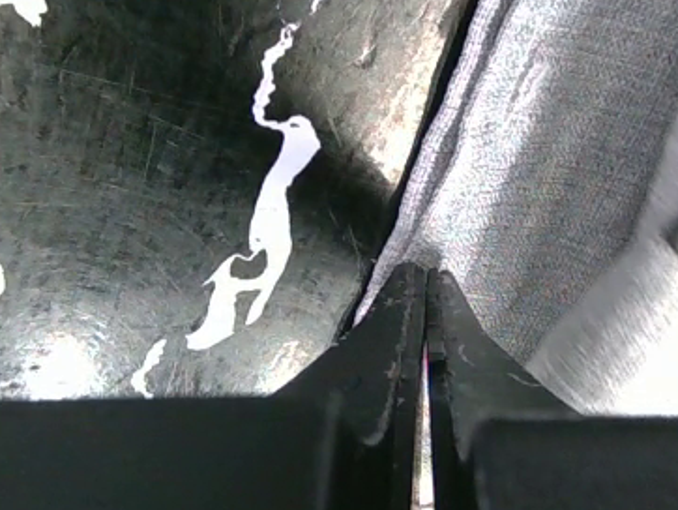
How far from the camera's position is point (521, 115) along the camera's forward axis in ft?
0.444

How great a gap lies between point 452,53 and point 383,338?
5.3 cm

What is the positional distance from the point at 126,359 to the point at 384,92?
2.72 inches

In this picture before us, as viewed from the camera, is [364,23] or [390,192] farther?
[390,192]

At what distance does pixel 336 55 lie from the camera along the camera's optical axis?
117 millimetres

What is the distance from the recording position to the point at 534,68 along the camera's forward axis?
0.130 metres

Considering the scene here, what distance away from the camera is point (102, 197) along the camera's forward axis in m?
0.121

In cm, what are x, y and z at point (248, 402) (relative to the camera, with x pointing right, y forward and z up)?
(-0.4, 3.6, -0.7)

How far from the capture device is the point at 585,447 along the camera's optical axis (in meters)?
0.033

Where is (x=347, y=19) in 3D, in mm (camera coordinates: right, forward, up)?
(1, 114, 37)

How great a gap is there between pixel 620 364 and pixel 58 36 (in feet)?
0.508

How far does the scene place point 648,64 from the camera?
0.448 feet

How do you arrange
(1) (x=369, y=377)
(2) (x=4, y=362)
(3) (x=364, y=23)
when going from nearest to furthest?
1. (1) (x=369, y=377)
2. (3) (x=364, y=23)
3. (2) (x=4, y=362)

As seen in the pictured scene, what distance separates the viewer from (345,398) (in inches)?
3.23

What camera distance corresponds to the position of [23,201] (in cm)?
11.7

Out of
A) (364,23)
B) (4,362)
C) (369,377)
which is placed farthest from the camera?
(4,362)

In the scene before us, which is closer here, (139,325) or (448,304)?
(448,304)

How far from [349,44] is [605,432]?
9.4cm

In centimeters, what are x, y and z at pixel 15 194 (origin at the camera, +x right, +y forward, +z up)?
(-4.8, 11.6, 0.9)

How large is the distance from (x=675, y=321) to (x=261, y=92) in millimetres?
131

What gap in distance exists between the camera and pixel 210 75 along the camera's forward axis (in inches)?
4.45

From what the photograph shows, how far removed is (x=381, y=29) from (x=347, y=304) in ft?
0.198

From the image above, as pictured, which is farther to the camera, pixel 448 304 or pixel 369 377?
pixel 448 304
